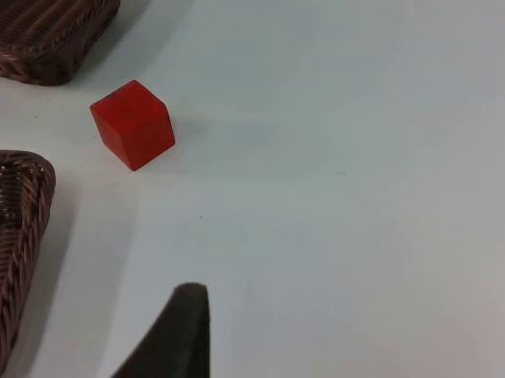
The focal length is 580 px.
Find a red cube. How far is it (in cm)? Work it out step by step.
Location: (133, 120)
Endpoints: (115, 91), (153, 157)
Apparent span = sqrt((153 - 115)^2 + (157 - 91)^2) = 76 px
True span: about 6.5 cm
Distance from the camera = focal length * true span / apparent span = 580 * 6.5 / 76 = 49.6 cm
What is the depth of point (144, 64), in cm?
60.4
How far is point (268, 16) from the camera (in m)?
0.64
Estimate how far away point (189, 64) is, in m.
0.60
